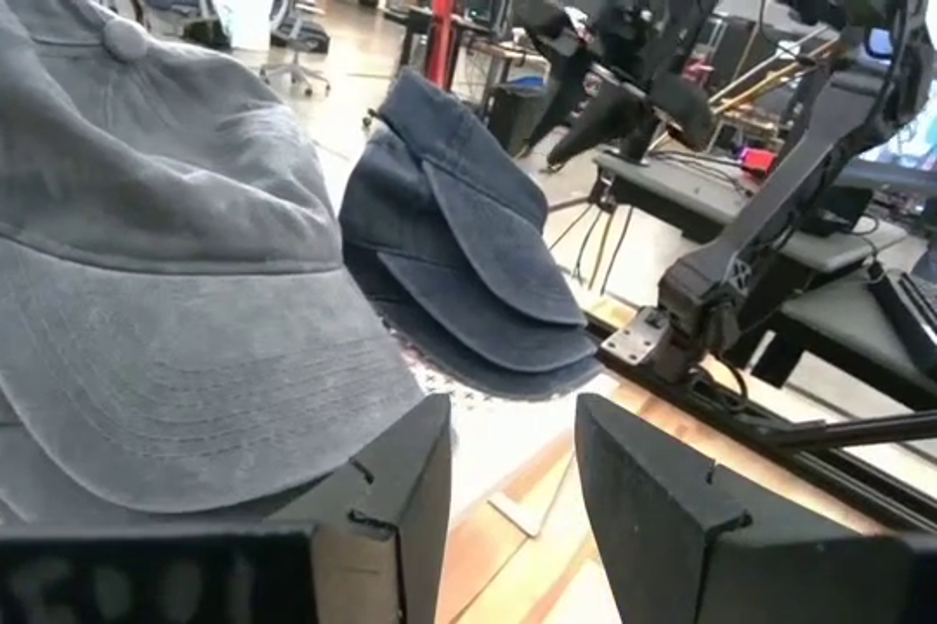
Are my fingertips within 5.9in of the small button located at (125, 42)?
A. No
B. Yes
A. No
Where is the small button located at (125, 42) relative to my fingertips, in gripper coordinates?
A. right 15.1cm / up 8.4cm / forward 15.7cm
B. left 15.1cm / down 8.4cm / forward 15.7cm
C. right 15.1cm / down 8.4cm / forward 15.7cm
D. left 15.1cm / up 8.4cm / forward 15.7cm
D. left 15.1cm / up 8.4cm / forward 15.7cm
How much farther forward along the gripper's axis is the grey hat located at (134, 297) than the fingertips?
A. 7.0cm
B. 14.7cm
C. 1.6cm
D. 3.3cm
A. 7.0cm
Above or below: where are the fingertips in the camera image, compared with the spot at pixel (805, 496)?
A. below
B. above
B. above
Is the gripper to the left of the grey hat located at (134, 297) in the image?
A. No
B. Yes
A. No
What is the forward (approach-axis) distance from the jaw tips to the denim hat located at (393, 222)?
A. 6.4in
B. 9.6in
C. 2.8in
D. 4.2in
B. 9.6in
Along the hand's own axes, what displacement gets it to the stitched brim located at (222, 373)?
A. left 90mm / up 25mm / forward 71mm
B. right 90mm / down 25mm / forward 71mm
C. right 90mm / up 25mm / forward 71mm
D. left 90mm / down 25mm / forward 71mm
D. left 90mm / down 25mm / forward 71mm
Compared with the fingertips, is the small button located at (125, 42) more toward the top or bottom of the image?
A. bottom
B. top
B. top
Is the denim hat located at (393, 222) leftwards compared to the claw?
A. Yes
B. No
A. Yes
